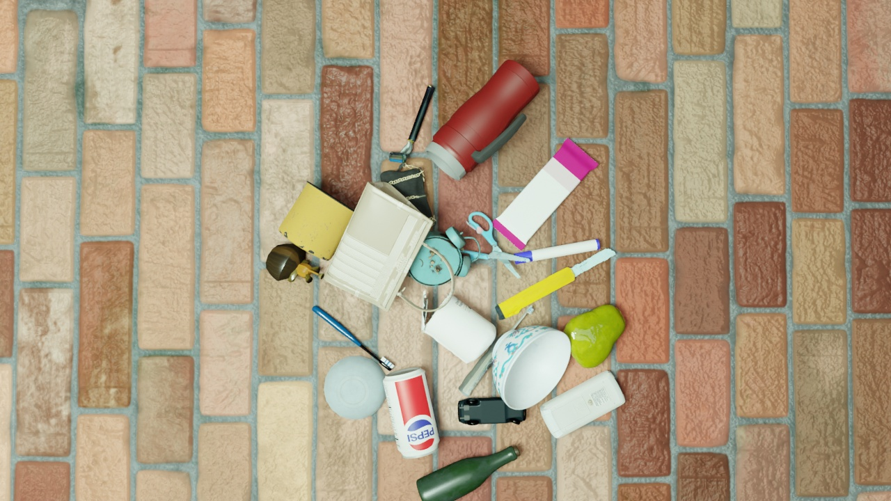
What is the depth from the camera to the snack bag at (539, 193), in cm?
107.2
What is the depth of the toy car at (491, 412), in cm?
105.2
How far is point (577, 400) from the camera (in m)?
1.05
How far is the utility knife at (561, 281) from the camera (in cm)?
106.7
